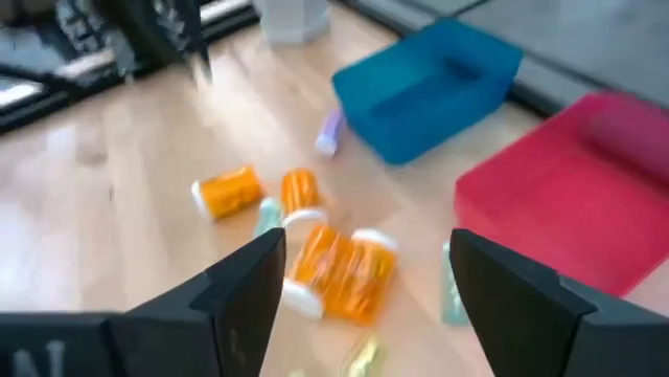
Input: Suppose the image is cut in two down the middle and only the left piece is saved. Is the orange white-capped bottle at (226, 193) in the saved piece?
A: yes B: no
Output: A: yes
Input: If the gripper ignored the item closer to the image's top edge, which of the white cap at (300, 298) or the orange white-capped bottle at (226, 193) would it pick?
A: the white cap B: the orange white-capped bottle
Output: A: the white cap
Input: In the unaltered camera image, is the white cap at (300, 298) to the right or left of the gripper?
A: left B: right
Output: A: left
